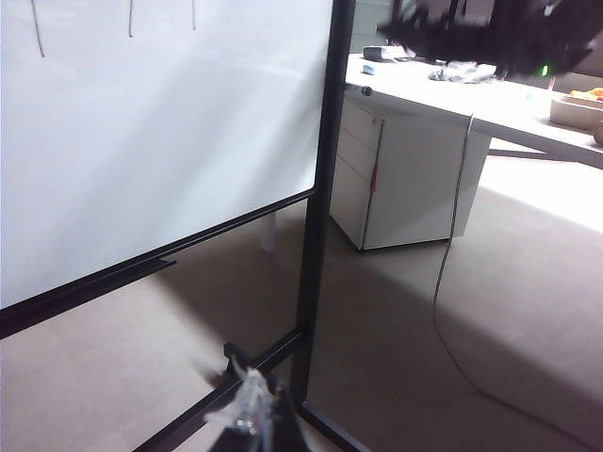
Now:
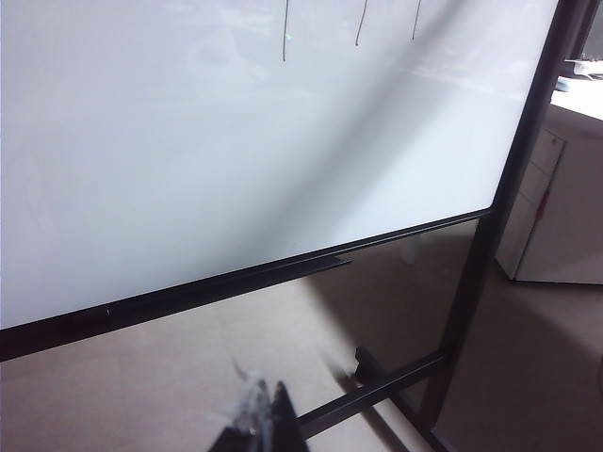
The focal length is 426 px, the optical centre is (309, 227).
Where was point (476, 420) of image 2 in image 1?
[342, 384]
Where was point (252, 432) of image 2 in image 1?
on the gripper
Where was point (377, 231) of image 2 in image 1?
[202, 225]
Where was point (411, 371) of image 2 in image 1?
[270, 355]
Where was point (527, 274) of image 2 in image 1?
[371, 243]
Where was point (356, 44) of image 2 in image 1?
[130, 35]
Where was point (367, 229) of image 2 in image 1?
[191, 224]
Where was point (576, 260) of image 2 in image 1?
[408, 223]
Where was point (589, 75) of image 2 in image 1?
[394, 59]
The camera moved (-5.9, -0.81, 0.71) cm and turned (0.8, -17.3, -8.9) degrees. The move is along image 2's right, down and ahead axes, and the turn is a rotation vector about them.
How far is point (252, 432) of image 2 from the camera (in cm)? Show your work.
Match in image 1: it moves with the camera, so can't triangulate
Depth: about 7.8 cm
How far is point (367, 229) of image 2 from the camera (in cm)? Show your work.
Match in image 1: (191, 224)
Lens distortion: small
Corrected for the turn = (191, 224) rotated by (-0.8, 17.3, 8.9) degrees = (323, 222)
Parallax in x = 323 - 367 = -44 px
Pixels from centre = 323 - 309 = 14 px
Depth = (focal length * move right - pixels from centre * move ahead) / parallax = (426 * (-5.9) - 14 * 0.71) / (-44) = (-2513.4 - 9.94) / (-44) = -2523.34 / (-44) = 57.3 cm
